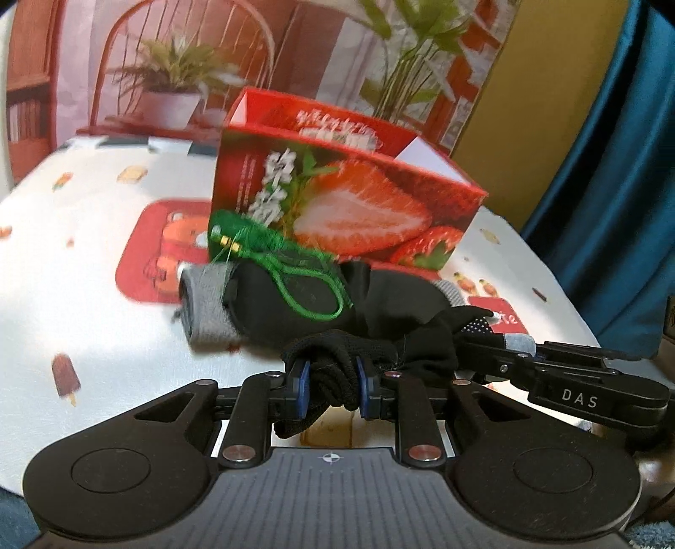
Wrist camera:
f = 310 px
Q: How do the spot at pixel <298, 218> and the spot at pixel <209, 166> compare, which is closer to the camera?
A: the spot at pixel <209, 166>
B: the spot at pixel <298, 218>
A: B: the spot at pixel <298, 218>
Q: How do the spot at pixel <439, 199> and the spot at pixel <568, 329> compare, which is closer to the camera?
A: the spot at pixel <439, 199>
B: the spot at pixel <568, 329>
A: A: the spot at pixel <439, 199>
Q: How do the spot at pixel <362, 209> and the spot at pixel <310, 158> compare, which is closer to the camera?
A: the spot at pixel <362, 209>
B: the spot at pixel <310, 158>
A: B: the spot at pixel <310, 158>
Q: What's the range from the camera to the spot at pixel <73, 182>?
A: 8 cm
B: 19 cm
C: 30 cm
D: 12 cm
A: C: 30 cm
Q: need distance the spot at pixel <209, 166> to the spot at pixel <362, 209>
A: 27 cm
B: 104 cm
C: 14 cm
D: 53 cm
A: A: 27 cm
